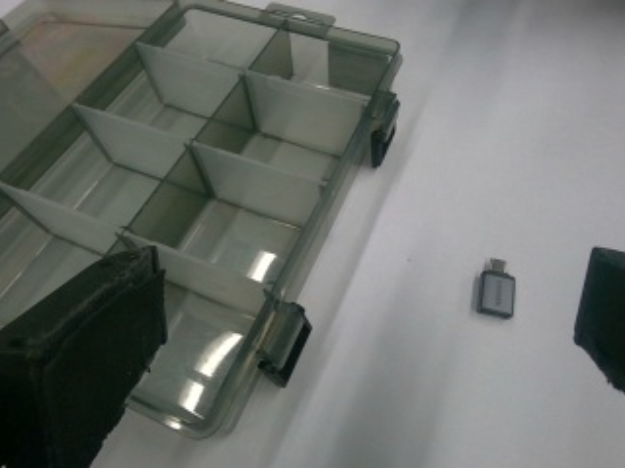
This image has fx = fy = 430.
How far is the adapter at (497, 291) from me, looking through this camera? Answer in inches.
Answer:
Roughly 7.1 in from the viewpoint.
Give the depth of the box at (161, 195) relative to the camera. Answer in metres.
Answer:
Depth: 0.177 m.
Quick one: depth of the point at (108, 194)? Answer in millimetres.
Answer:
Somewhere near 224 mm.
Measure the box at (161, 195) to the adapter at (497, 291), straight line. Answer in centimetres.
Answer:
roughly 14.8 cm
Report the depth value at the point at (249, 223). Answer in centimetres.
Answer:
Estimated at 20.9 cm.
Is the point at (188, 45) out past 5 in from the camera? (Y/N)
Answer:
Y
